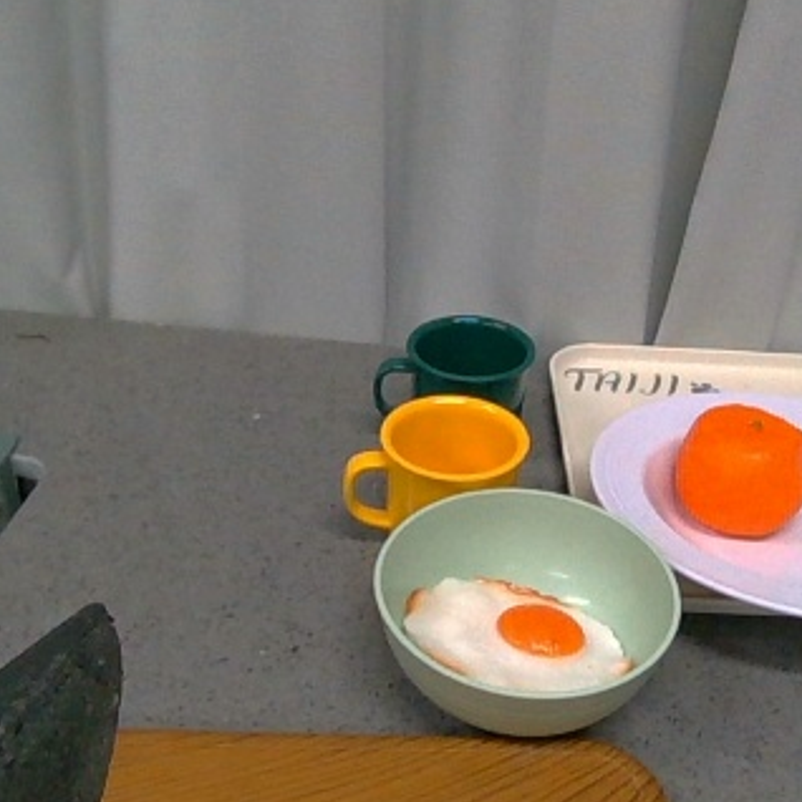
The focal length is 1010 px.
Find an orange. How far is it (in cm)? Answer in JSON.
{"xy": [747, 462], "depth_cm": 53.6}
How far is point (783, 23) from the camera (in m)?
0.589
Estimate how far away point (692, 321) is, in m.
0.711
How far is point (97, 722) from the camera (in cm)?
9.2
